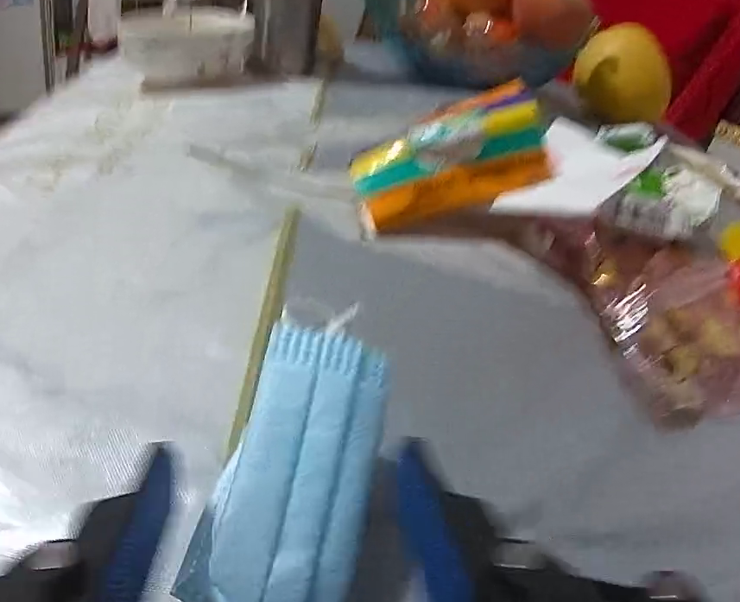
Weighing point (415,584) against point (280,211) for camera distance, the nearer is point (415,584).
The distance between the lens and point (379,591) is 4.9 in.
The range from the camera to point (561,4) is 16.8 in.
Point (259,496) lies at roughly 4.2 in from the camera.
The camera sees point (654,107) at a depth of 21.1 in.
